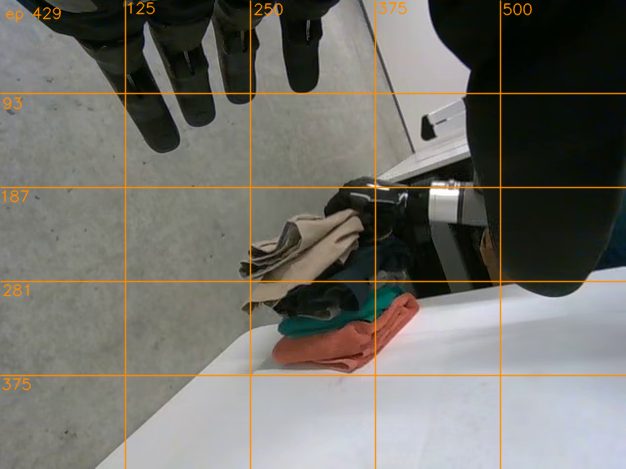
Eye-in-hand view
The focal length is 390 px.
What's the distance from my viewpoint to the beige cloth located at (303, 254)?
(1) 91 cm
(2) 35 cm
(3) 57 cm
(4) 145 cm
(3)
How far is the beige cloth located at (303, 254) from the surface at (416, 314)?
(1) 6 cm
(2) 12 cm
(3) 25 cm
(3)
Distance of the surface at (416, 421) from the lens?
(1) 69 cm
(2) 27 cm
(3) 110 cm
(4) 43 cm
(4)
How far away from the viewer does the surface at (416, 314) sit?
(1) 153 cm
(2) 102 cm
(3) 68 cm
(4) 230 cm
(3)
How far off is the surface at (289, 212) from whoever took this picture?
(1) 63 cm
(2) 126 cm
(2)
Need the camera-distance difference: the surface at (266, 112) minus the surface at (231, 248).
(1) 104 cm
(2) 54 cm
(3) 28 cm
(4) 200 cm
(3)
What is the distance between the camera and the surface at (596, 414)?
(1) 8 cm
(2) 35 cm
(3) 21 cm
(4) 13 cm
(2)
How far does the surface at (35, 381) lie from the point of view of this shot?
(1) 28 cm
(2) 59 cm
(2)
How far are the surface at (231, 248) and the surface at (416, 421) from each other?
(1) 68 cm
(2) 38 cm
(1)
